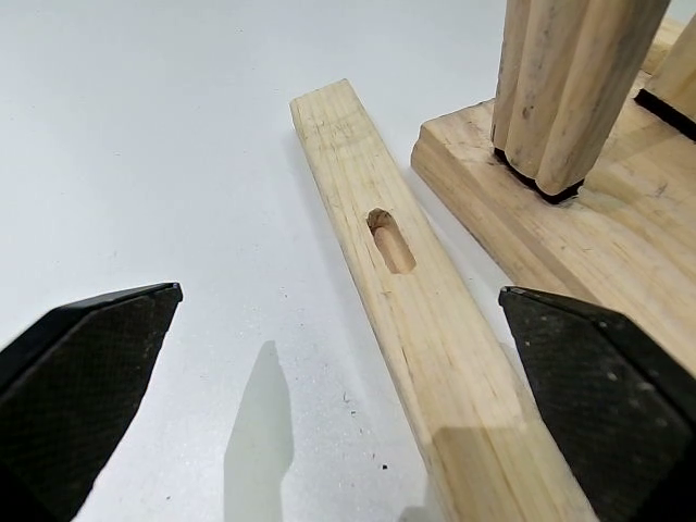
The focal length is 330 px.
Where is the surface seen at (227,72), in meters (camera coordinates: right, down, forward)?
(-0.082, -0.141, 0.226)

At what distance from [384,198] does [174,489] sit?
0.428ft

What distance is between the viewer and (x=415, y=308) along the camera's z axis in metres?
0.116

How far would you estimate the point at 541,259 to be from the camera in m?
0.123

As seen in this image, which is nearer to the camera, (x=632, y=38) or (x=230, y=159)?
(x=632, y=38)

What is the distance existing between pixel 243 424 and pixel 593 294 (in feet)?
0.421

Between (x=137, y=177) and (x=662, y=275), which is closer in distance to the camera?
(x=662, y=275)

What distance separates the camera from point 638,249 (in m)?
0.119

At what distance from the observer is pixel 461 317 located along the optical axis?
0.113m

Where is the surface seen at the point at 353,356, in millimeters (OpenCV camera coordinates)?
(2, 31, 129)

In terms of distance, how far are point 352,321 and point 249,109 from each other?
6.10 inches

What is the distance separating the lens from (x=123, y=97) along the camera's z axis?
21.2cm

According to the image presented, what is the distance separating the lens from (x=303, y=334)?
134mm

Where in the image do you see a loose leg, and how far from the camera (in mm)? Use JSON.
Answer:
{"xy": [413, 315], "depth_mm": 115}

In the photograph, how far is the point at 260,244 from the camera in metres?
0.156

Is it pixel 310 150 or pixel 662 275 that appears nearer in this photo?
pixel 662 275

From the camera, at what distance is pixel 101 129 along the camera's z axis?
0.196m
